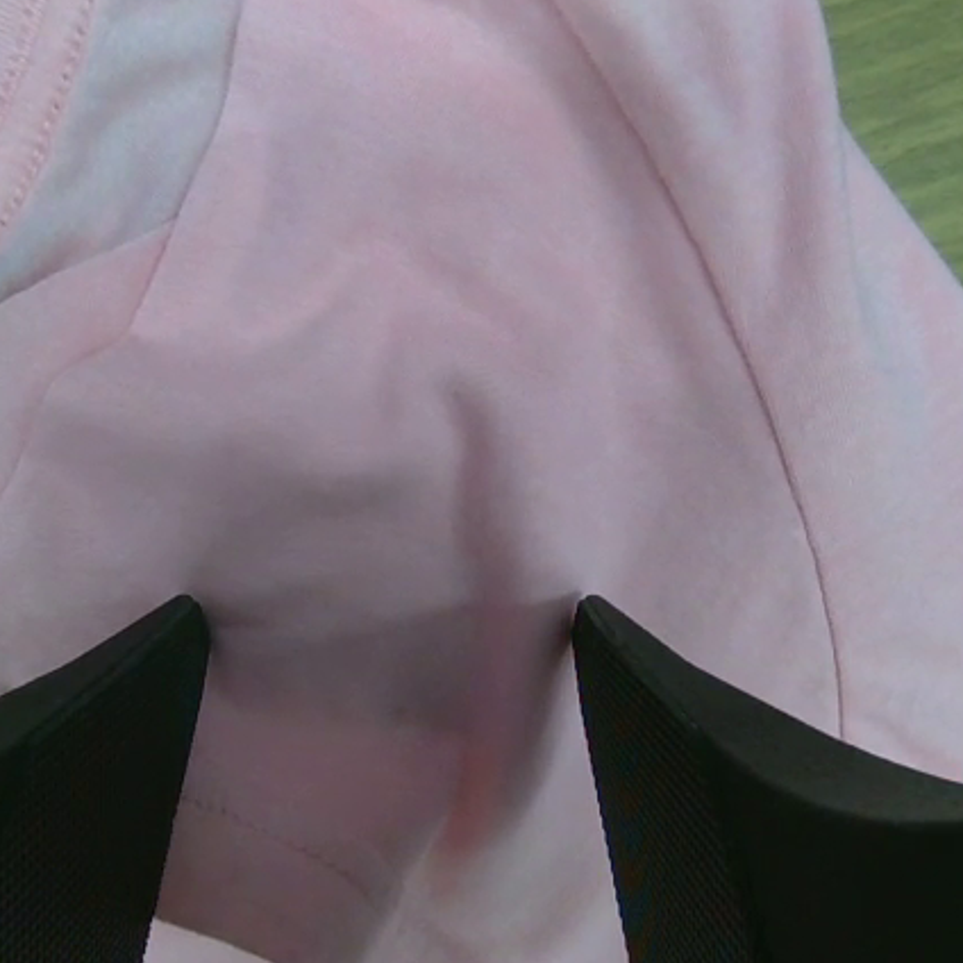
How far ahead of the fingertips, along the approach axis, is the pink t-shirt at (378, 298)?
3.7 centimetres
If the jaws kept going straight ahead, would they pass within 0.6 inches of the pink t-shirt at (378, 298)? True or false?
False
